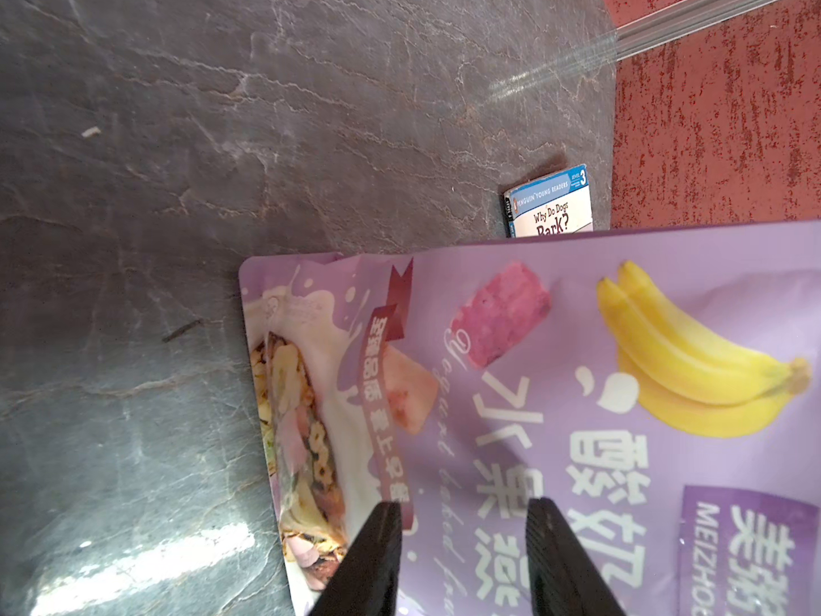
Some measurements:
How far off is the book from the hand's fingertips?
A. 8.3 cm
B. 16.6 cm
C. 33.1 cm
C.

